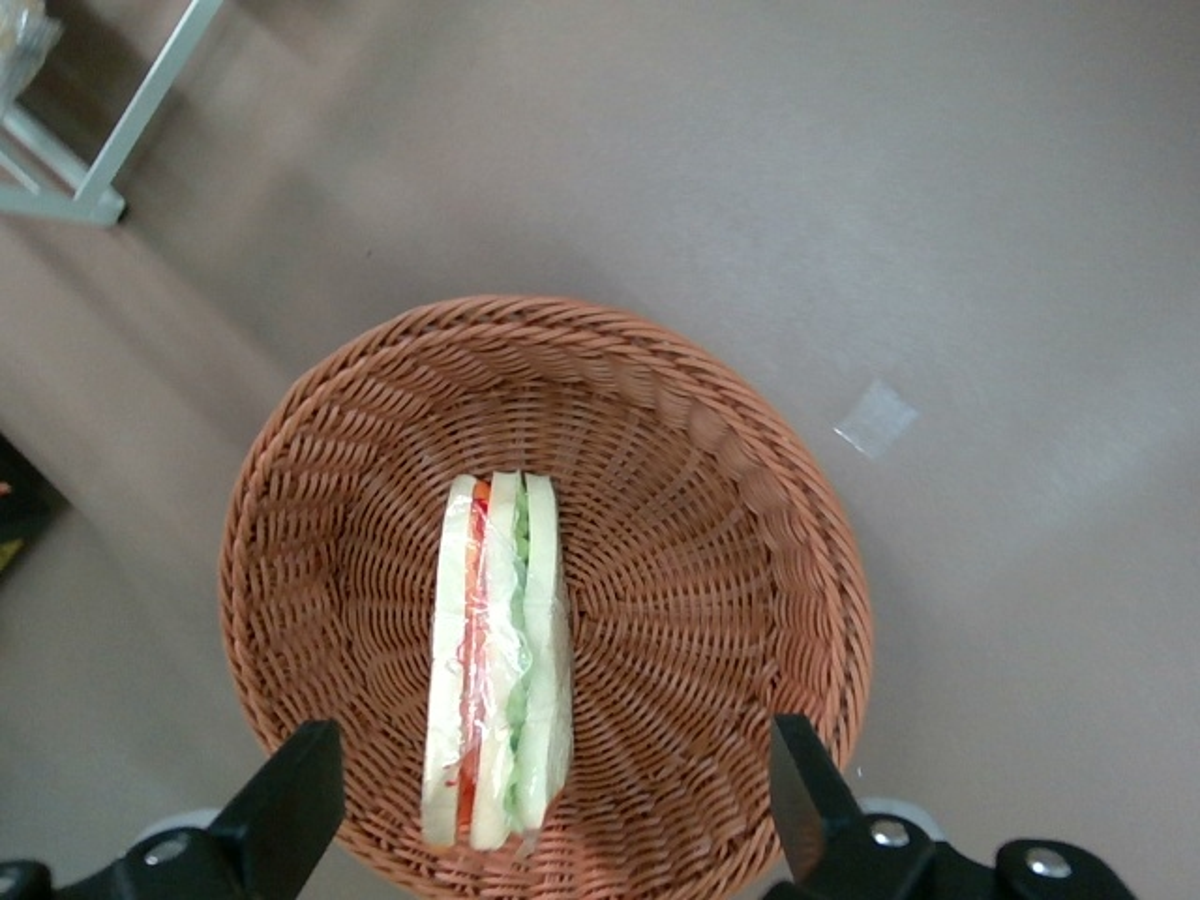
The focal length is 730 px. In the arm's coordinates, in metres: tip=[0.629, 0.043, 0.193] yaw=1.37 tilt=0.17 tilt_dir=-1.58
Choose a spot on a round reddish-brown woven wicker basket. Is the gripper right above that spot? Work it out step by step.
Round reddish-brown woven wicker basket: at (750, 544)
Going straight down, the gripper lands at: (642, 495)
Gap right in the image ≈ 0.050 m
Gap up in the image ≈ -0.022 m
Image right, in the arm's axes = (cos(yaw), sin(yaw)) = (cos(1.37), sin(1.37)) = (0.199, 0.980)
Image up, in the arm's axes = (-sin(yaw), cos(yaw)) = (-0.980, 0.199)
Move = gap right · image right + gap up · image up = 0.050 · (0.199, 0.980) + (-0.022) · (-0.980, 0.199) = (0.032, 0.045) m
Goal = tip + move = (0.629, 0.043) + (0.032, 0.045) = (0.661, 0.088) m
Distance to move = √(0.032² + 0.045²) = 0.055 m
Lined up (within 0.02 m)? 0.055 ≥ 0.02, so no
